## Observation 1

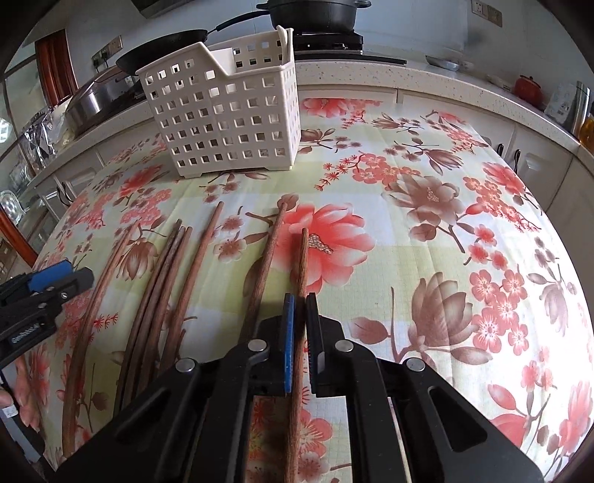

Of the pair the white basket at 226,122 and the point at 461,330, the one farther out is the white basket at 226,122.
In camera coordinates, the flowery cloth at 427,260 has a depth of 144 mm.
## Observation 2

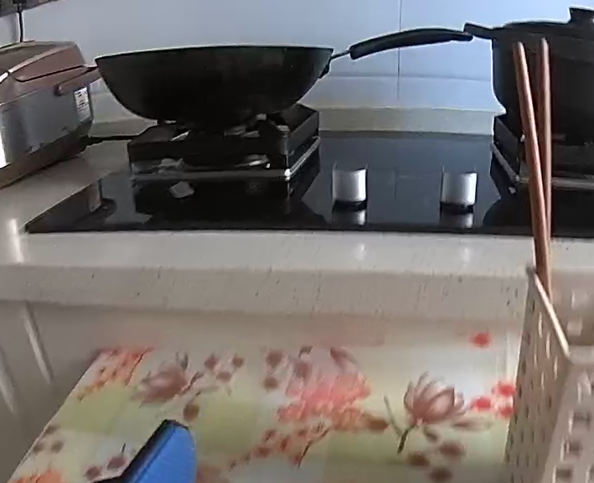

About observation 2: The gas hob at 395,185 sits 545 mm from the camera.
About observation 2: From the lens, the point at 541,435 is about 203 mm away.
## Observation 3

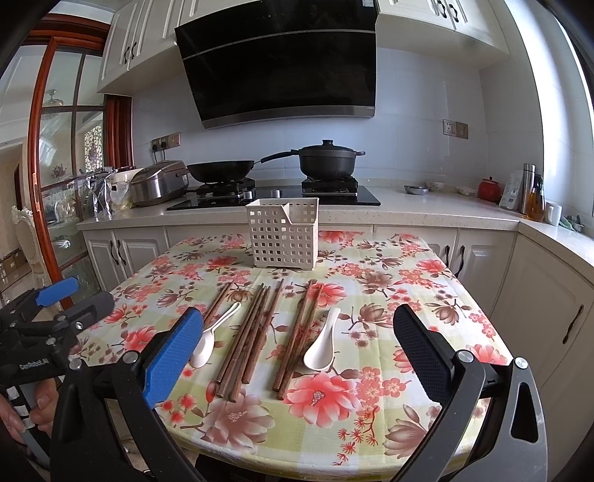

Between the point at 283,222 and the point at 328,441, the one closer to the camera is the point at 328,441.
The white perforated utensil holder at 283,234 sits 488 mm from the camera.
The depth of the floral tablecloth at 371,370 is 248 mm.
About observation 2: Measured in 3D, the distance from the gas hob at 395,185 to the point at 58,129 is 590 mm.
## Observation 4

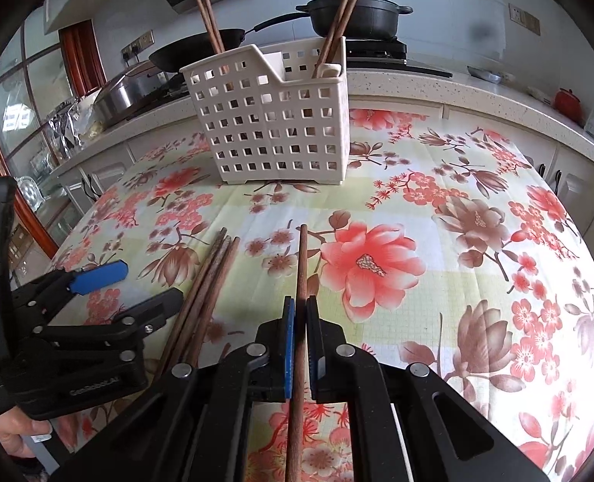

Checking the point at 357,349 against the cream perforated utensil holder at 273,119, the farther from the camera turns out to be the cream perforated utensil holder at 273,119.
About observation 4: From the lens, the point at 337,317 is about 138 mm away.
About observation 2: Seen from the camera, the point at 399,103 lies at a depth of 901 mm.
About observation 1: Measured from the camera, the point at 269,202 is 199 mm away.
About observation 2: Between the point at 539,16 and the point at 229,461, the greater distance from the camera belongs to the point at 539,16.
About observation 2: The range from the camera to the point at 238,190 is 565 mm.
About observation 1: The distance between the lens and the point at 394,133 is 278 mm.
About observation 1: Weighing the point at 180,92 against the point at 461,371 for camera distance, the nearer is the point at 461,371.
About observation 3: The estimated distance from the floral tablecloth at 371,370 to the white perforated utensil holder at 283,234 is 325 mm.
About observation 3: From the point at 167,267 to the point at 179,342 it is 557 mm.
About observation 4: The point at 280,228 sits 202 mm from the camera.
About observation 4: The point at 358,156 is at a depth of 272 mm.
